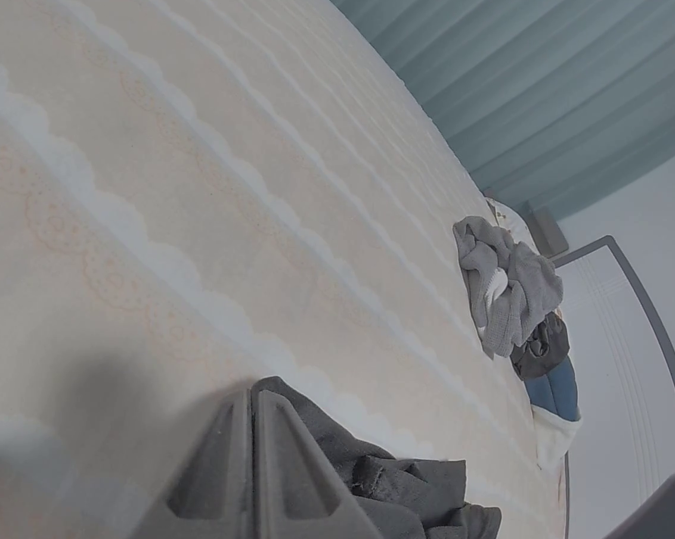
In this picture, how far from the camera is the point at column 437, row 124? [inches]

Roughly 54.1 inches.

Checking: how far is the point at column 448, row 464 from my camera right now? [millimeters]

I'd estimate 195 millimeters.

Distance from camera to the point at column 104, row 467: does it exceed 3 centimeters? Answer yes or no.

yes

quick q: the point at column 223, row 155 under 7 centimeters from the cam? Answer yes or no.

no

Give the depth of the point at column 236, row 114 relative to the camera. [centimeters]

Roughly 17.0 centimeters.

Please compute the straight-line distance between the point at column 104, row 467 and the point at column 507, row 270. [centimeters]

The distance is about 53.1 centimeters.

